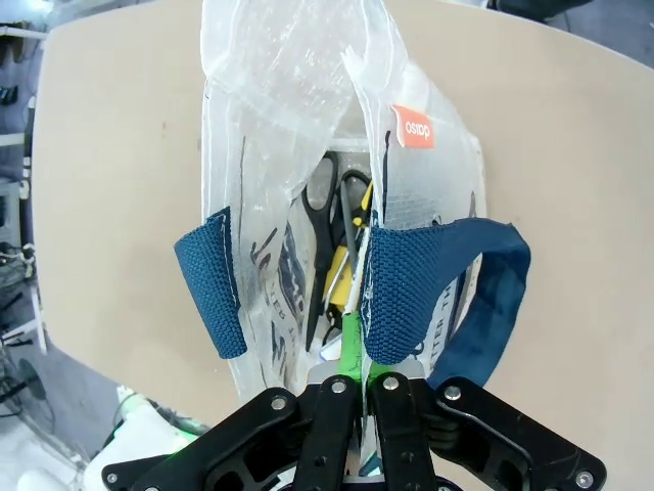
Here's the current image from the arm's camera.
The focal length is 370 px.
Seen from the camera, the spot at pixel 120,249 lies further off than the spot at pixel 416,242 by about 398 mm.
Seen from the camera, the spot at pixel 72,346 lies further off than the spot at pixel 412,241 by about 496 mm.
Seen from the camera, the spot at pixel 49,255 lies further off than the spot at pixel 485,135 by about 246 mm.
